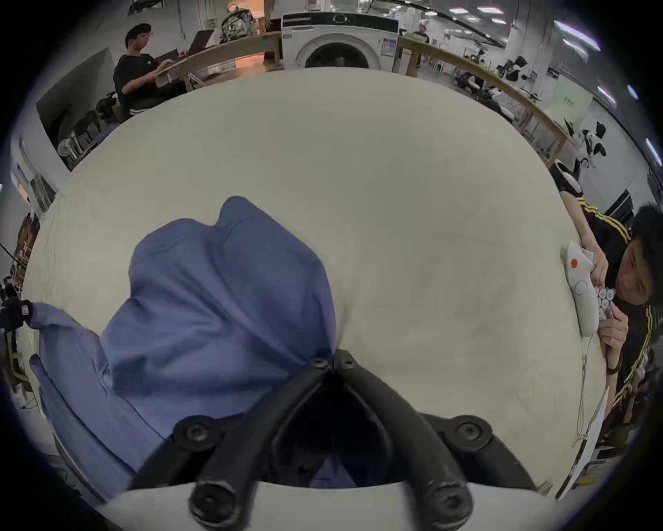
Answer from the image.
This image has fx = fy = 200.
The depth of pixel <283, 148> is 183 mm.
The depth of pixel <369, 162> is 176 mm.
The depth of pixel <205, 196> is 155 mm.
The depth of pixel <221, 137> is 200 mm.
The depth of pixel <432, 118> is 249 mm.
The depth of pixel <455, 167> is 187 mm.
